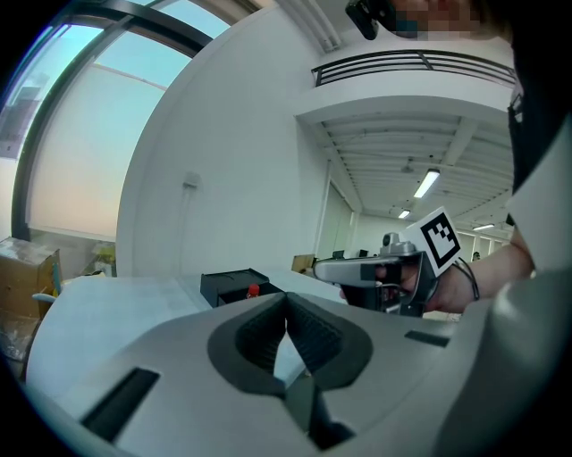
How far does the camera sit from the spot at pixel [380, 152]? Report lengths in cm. 185.4 centimetres.
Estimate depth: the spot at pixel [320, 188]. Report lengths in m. The depth is 2.072 metres.
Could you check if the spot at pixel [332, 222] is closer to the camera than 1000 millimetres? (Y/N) N
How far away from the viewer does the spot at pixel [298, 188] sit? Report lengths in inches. Looks like 62.8 inches.
